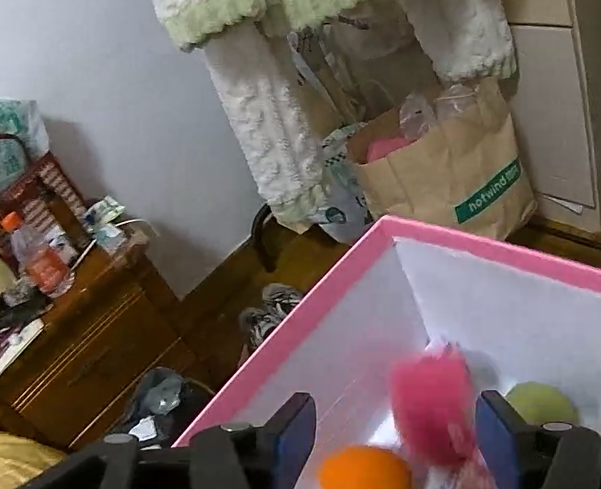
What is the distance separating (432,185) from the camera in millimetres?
915

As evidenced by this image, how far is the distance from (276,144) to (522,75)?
1.872ft

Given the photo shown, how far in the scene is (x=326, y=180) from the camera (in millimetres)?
893

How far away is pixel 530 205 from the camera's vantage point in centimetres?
104.2

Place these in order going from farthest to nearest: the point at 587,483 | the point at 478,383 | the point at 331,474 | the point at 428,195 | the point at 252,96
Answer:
the point at 428,195, the point at 252,96, the point at 478,383, the point at 331,474, the point at 587,483

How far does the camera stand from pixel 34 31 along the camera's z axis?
3.337ft

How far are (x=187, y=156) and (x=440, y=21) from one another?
722 mm

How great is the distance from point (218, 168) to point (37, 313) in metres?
0.667

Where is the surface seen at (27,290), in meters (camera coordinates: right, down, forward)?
(-0.525, 0.075, 0.914)

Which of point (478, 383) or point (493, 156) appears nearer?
point (478, 383)

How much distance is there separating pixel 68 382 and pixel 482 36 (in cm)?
100.9

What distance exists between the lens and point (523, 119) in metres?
1.081

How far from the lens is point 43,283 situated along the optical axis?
0.883 m

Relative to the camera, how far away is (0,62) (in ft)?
3.252

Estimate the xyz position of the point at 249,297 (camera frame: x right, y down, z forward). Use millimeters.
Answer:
(-143, 144, 1463)

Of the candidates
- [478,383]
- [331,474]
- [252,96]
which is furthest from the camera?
[252,96]

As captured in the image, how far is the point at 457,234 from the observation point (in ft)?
0.715

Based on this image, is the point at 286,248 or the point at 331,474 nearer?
the point at 331,474

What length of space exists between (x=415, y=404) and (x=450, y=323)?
0.053 meters

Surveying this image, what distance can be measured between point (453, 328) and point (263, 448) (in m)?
0.189

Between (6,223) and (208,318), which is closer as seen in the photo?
(6,223)

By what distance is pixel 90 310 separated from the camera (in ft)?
2.958

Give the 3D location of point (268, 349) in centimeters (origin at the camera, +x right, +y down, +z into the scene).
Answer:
(-1.4, 4.3, 21.7)
